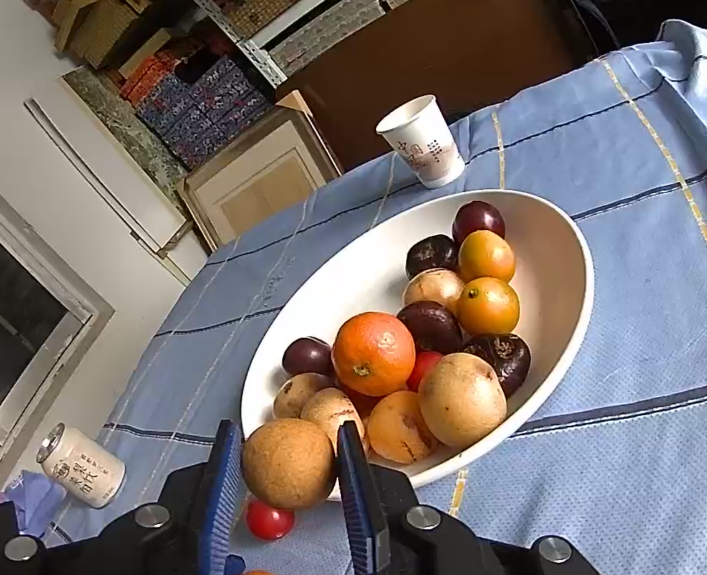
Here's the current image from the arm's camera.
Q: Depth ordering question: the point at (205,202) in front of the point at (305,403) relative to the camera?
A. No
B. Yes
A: A.
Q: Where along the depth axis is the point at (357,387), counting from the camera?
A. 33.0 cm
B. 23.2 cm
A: B.
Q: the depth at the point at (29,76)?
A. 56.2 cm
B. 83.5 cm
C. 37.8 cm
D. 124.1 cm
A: D.
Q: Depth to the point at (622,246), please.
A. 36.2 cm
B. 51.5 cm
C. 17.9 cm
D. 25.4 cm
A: D.
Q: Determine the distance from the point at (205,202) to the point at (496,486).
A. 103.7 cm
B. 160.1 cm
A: B.
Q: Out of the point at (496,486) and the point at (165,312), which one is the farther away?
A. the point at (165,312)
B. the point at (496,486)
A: A.
